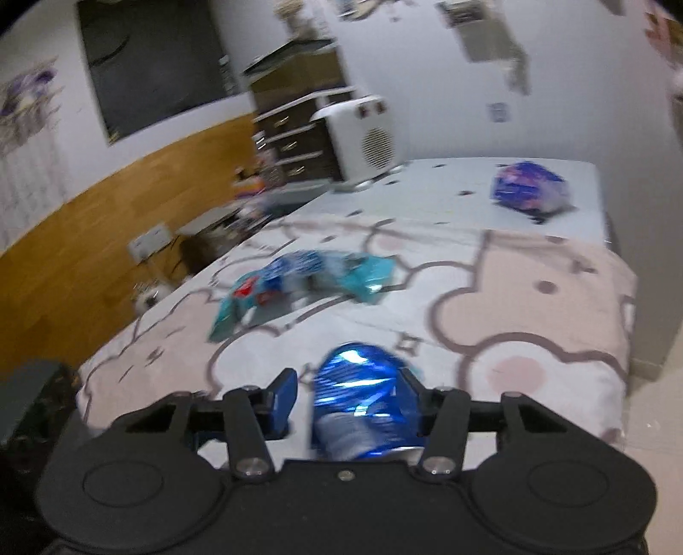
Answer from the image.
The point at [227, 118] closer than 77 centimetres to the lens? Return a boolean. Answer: False
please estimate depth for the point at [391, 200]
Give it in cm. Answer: ~66.7 centimetres.
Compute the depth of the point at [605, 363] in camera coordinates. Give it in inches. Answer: ~7.7 inches.
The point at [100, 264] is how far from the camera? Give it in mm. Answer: ~883 millimetres.
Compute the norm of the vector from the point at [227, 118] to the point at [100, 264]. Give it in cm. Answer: ~79.7 centimetres.
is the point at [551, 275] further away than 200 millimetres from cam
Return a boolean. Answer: True
